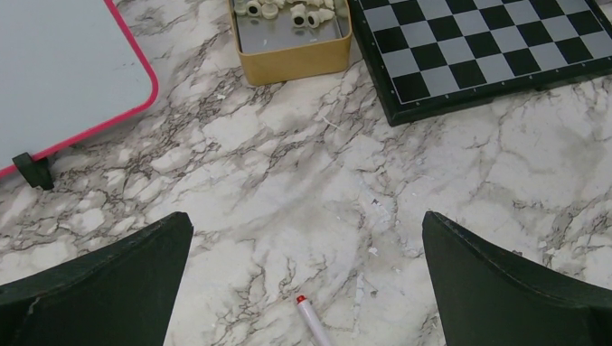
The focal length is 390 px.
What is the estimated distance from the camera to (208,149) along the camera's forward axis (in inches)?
15.59

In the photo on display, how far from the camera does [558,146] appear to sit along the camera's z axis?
0.385 meters

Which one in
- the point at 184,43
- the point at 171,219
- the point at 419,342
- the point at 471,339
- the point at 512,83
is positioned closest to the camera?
the point at 471,339

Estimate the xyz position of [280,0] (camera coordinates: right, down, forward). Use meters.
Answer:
(-0.029, -0.199, 0.450)

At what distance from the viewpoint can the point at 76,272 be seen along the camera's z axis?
0.295 ft

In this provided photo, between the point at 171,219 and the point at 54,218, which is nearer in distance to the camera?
the point at 171,219

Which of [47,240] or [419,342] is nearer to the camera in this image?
[419,342]

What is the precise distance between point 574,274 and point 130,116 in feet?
1.492

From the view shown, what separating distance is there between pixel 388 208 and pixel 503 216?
0.360 feet

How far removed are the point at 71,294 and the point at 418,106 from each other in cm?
35.9

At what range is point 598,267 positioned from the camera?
0.339 metres

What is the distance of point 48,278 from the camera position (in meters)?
0.088

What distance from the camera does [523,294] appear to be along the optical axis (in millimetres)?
74

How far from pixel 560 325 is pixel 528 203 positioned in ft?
1.138

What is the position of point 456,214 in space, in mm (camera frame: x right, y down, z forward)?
(142, 39, 362)

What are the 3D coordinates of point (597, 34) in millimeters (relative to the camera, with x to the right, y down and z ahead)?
(324, -154, 415)

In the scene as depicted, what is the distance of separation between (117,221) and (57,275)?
1.008 ft

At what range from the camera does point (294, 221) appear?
1.198 ft

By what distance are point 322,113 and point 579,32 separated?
302mm

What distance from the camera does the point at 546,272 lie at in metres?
0.086

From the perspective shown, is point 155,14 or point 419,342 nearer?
point 419,342

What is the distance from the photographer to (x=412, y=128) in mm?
397

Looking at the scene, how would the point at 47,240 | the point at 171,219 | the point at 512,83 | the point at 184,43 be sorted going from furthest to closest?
the point at 184,43 → the point at 512,83 → the point at 47,240 → the point at 171,219
